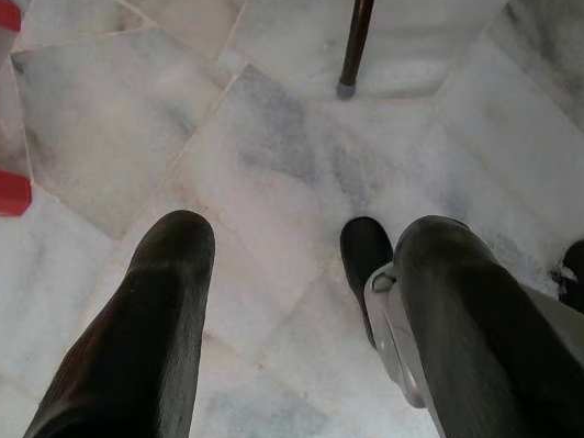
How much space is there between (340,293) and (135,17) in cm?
51.1

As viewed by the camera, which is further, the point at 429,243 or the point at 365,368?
the point at 365,368

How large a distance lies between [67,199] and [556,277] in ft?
2.36

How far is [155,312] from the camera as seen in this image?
0.07 metres

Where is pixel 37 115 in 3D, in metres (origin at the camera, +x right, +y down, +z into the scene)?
(-0.394, -0.160, 0.672)

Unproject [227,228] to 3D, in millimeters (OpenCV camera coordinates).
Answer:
(-95, 15, 652)

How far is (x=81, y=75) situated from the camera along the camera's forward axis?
0.67 metres

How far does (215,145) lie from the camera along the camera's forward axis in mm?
652

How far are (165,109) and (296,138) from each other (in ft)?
0.66

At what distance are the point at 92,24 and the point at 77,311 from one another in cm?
43.8

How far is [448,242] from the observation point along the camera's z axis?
0.09 meters

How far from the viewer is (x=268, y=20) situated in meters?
0.64

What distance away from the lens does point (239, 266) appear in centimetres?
65.2

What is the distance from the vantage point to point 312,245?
2.115 ft

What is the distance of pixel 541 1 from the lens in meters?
0.62

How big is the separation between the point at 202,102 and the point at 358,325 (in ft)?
1.30

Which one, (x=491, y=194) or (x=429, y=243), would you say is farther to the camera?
(x=491, y=194)

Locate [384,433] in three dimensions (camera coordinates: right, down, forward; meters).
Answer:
(0.133, 0.308, 0.640)

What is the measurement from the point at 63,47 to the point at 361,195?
19.91 inches

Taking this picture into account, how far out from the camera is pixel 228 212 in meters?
0.65
